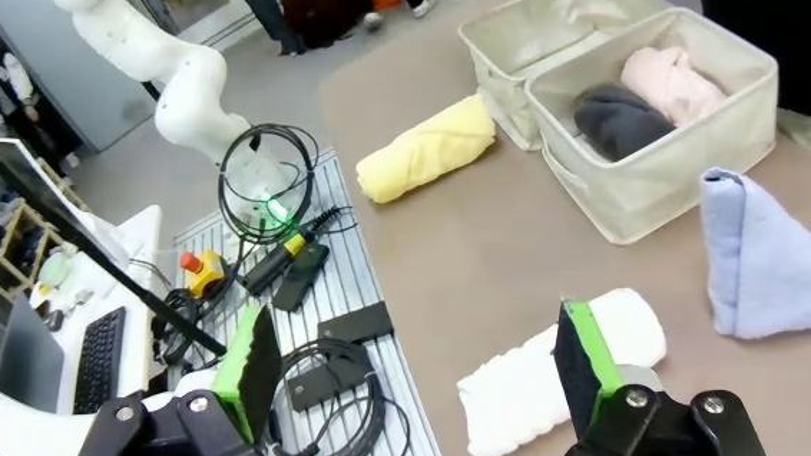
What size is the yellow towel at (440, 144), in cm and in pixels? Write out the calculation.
Physical size: about 22.0 cm
Edges: (361, 184), (492, 119)
Size in pixels = sqrt((492 - 361)^2 + (184 - 119)^2) = 146 px
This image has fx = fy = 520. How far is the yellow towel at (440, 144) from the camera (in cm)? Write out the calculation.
Depth = focal length * physical size / size in pixels = 520 * 22.0 / 146 = 78.4 cm
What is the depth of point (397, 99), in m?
1.031
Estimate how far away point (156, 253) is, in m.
1.142
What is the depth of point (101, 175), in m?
3.744
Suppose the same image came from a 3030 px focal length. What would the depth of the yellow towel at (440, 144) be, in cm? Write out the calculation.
Depth = focal length * physical size / size in pixels = 3030 * 22.0 / 146 = 456.6 cm
